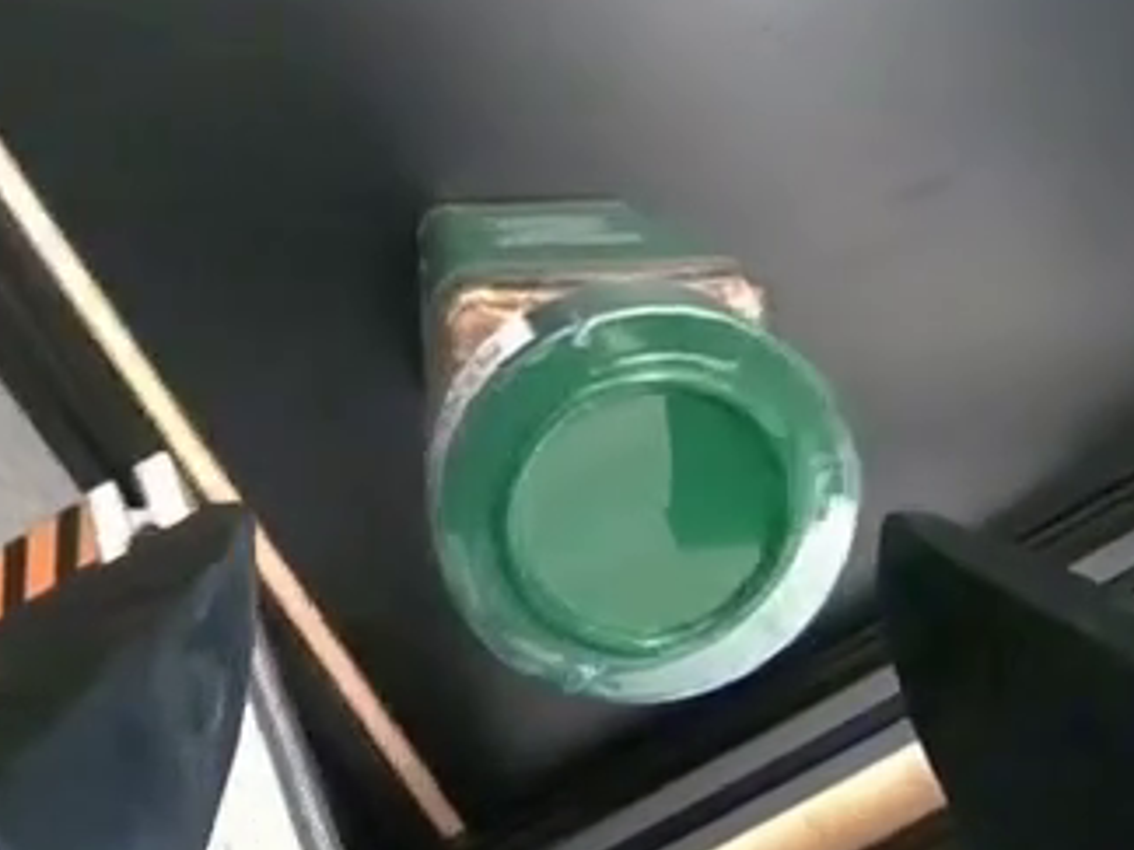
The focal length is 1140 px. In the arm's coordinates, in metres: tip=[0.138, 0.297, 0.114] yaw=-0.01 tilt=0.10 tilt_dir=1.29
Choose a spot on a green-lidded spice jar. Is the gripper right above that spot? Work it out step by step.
Green-lidded spice jar: pixel (642, 452)
Spot straight below the gripper: (563, 506)
Offset right in the picture: about 0.009 m
Offset up in the picture: about 0.005 m
Picture right, in the arm's axes = (cos(yaw), sin(yaw)) = (cos(-0.01), sin(-0.01)) = (1.000, -0.010)
Picture up, in the arm's axes = (-sin(yaw), cos(yaw)) = (0.010, 1.000)
Move = offset right * picture right + offset up * picture up = 0.009 * (1.000, -0.010) + 0.005 * (0.010, 1.000) = (0.009, 0.005) m
Goal = tip + move = (0.138, 0.297) + (0.009, 0.005) = (0.147, 0.302) m
Distance to move = sqrt(0.009^2 + 0.005^2) = 0.010 m
Lined up (within 0.02 m)? 0.010 < 0.02, so yes
